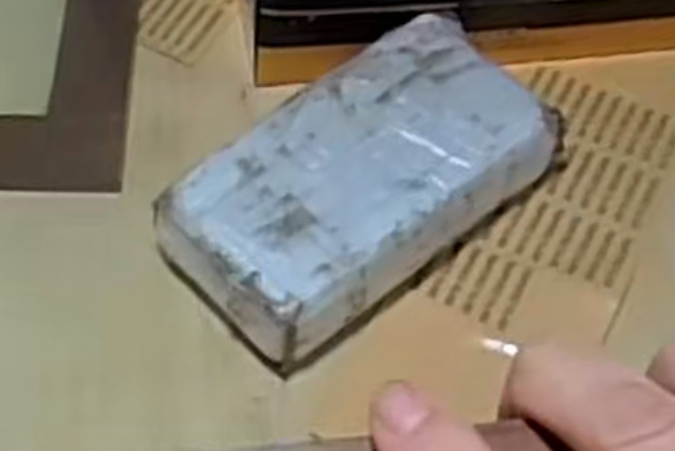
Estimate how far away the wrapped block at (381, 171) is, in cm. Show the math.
Opposite edges: (206, 300), (505, 70)
Real span ≈ 20.5 cm
Span in the image = √((505 - 206)² + (300 - 70)²) = 377 px
Focal length ≈ 1200 px
Distance from the camera = focal length × real span / span in the image = 1200 × 20.5 / 377 = 65.3 cm
